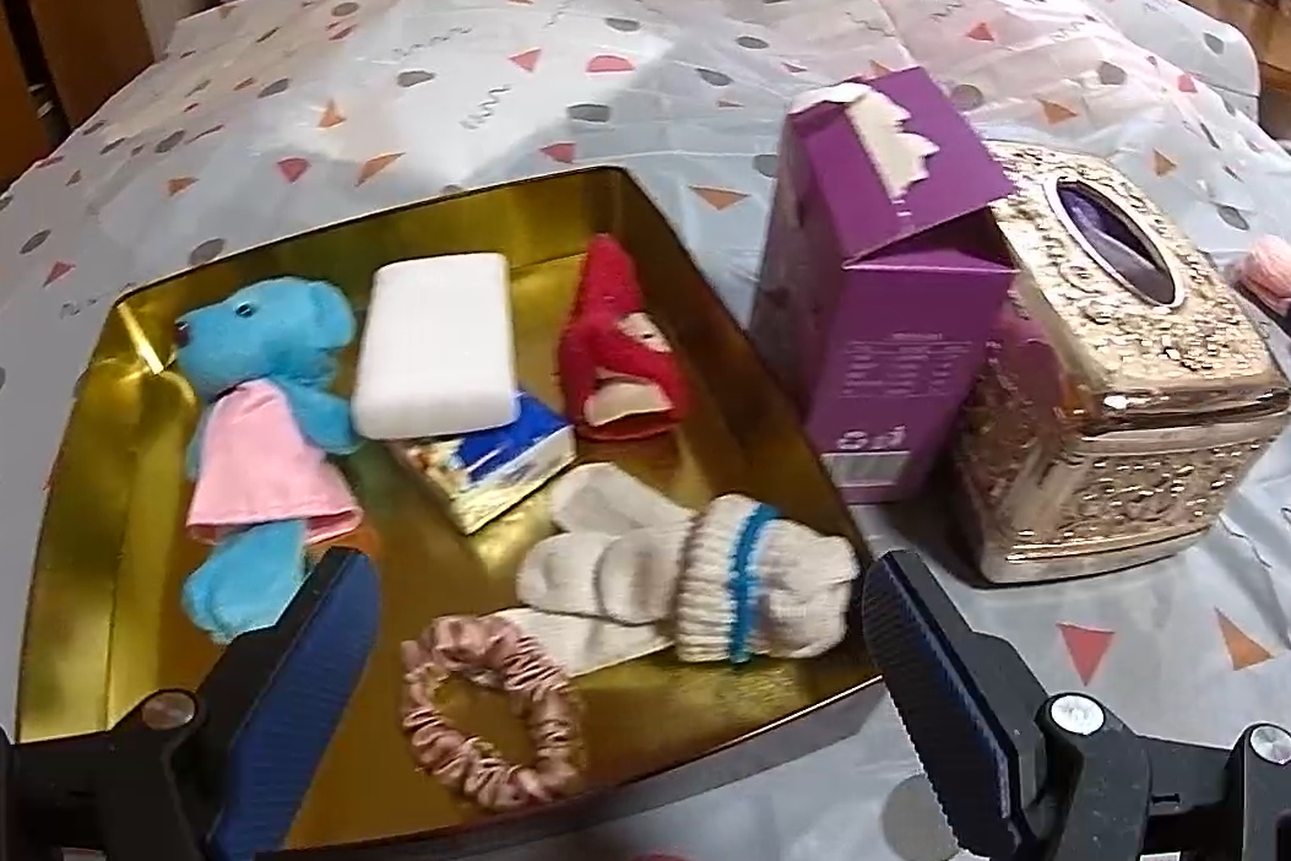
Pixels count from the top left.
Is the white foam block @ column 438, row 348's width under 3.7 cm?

nope

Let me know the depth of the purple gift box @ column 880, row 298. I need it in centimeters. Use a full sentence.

The depth of the purple gift box @ column 880, row 298 is 21.0 cm.

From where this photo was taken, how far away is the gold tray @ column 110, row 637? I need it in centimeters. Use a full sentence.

Along the camera's viewing axis, the gold tray @ column 110, row 637 is 23.6 cm out.

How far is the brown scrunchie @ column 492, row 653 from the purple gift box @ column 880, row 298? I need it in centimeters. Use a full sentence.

The actual distance between the brown scrunchie @ column 492, row 653 and the purple gift box @ column 880, row 298 is close to 15.6 cm.

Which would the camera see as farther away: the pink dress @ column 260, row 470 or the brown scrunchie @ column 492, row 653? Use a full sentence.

Out of the pink dress @ column 260, row 470 and the brown scrunchie @ column 492, row 653, the one further from the camera is the pink dress.

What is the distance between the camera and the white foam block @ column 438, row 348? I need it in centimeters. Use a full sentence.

The z-distance from the camera to the white foam block @ column 438, row 348 is 27.1 cm.

